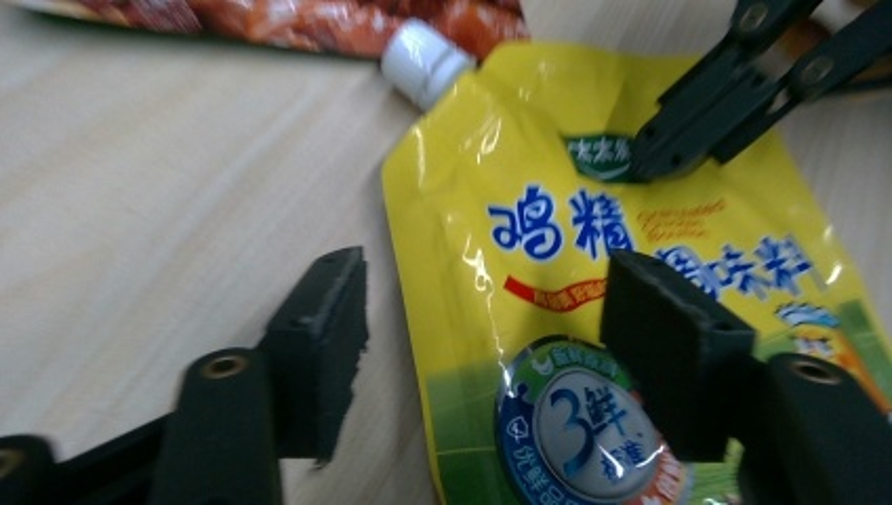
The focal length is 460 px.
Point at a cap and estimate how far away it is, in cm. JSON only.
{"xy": [426, 62], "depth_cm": 13.0}
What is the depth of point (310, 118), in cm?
13.8
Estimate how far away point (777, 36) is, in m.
0.12
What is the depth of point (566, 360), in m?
0.10
